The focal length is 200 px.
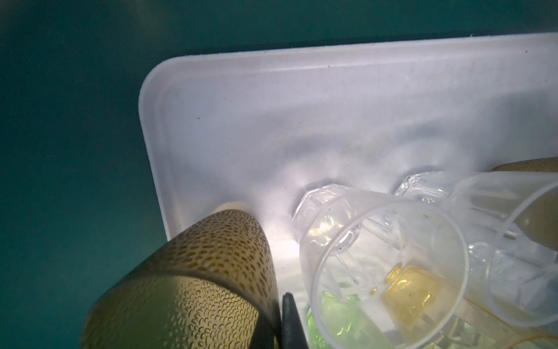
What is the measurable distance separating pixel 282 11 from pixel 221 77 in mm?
63

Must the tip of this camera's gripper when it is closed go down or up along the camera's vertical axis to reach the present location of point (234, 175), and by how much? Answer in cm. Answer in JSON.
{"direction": "up", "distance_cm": 6.2}

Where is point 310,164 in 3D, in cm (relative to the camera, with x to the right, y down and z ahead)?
(3.0, -2.1, 16.6)

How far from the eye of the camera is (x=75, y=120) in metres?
0.143

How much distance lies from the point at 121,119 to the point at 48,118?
0.048 metres

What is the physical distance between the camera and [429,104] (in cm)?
16.6

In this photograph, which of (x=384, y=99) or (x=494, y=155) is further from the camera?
(x=494, y=155)

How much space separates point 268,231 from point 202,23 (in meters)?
0.156

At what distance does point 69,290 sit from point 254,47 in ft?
0.803

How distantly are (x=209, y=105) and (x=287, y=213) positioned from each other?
4.05 inches

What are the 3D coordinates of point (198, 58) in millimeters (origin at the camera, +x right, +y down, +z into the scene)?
(-55, -89, 140)

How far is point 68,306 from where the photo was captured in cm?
17.2

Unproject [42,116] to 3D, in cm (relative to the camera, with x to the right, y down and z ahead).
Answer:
(-16.7, -5.1, 14.0)

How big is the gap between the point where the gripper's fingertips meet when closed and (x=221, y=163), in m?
0.104

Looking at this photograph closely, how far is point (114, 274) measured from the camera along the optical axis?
170 mm

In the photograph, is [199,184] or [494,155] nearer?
[199,184]

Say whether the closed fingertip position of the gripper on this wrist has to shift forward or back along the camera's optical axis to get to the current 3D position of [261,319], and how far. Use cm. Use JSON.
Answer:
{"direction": "back", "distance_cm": 1.8}

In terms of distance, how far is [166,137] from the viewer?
147 millimetres

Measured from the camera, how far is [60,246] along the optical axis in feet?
0.526

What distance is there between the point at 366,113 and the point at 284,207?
101mm

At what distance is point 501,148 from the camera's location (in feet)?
0.600

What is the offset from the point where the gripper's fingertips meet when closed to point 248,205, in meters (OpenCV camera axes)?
(-0.023, -0.039, 0.073)

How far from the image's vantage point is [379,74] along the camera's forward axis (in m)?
0.156

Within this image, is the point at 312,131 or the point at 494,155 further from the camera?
the point at 494,155

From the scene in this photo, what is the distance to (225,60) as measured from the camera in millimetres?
142
